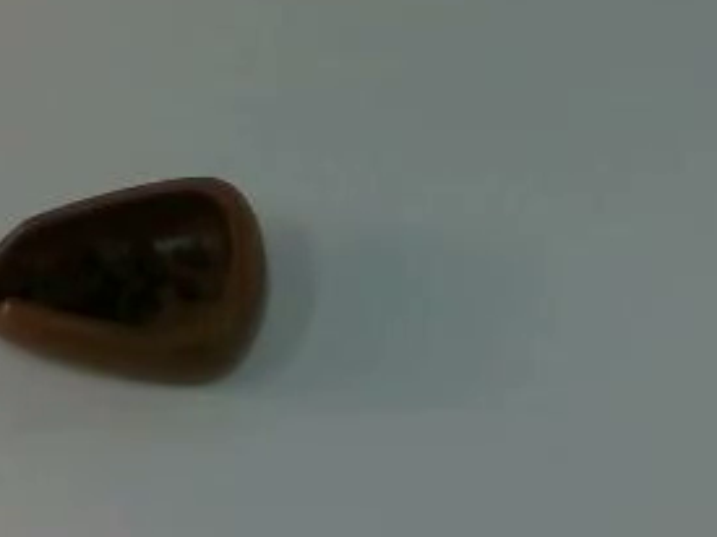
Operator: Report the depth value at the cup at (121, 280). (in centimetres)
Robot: 51.8 centimetres
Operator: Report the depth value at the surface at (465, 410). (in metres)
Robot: 0.481 metres
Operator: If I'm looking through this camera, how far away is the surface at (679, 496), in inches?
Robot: 17.9 inches
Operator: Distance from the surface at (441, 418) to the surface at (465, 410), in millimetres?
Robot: 8 millimetres
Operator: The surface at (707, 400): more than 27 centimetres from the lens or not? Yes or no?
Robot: Yes
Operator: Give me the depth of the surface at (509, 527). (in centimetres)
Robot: 45.1 centimetres
